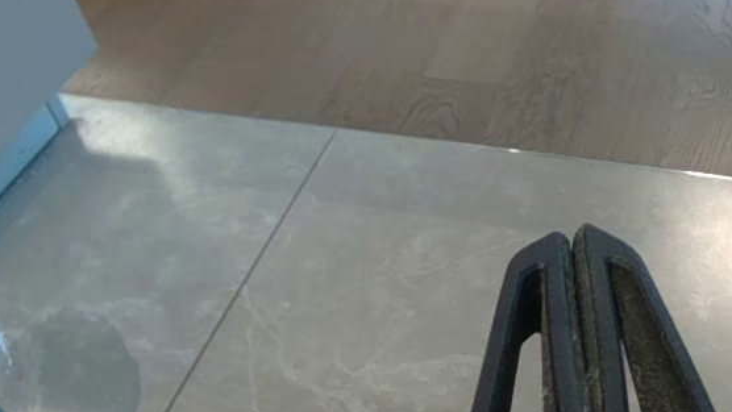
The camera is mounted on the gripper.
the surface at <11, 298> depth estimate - 108.2 cm
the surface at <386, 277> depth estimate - 100.4 cm
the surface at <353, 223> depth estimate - 107.8 cm
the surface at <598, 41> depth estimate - 127.3 cm
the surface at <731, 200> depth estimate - 99.0 cm
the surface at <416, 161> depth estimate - 113.9 cm
